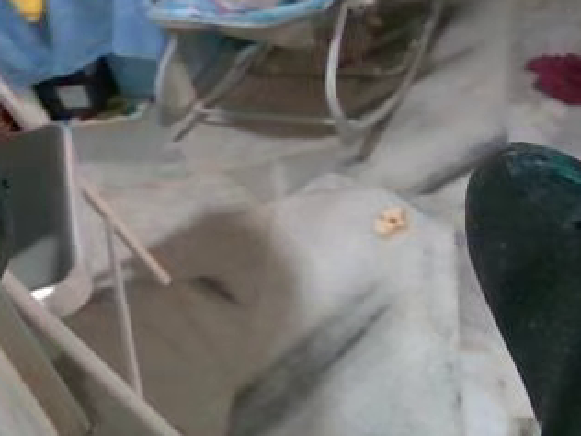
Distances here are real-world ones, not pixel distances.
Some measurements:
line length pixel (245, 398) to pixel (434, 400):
255 millimeters
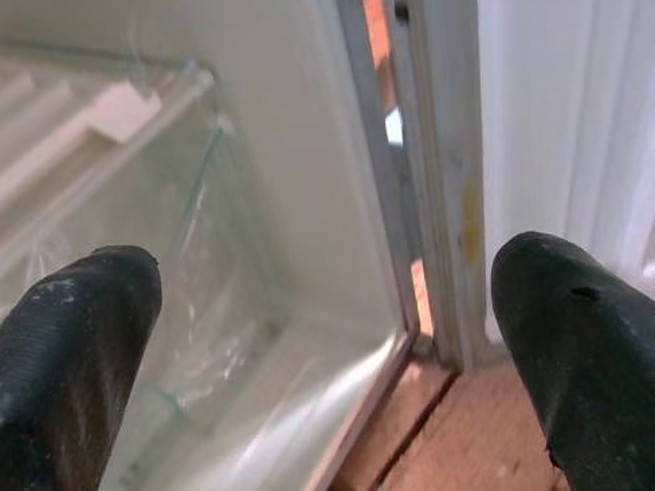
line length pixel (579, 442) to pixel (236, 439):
309 millimeters
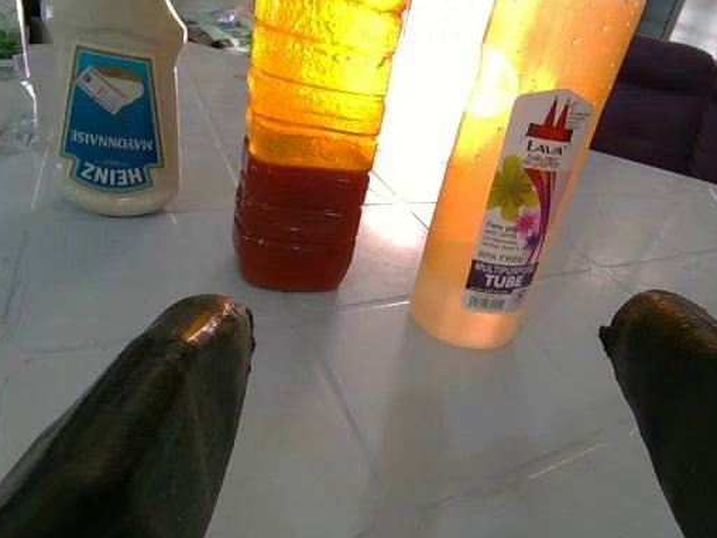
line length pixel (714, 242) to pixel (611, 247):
136 millimeters
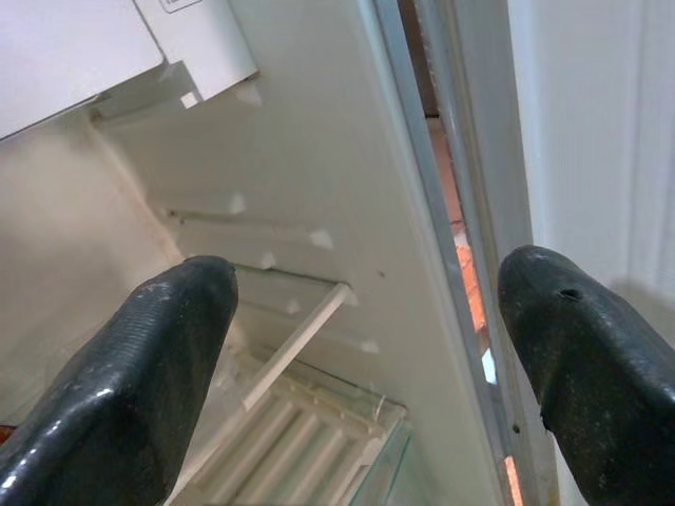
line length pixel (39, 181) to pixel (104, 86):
268 millimeters
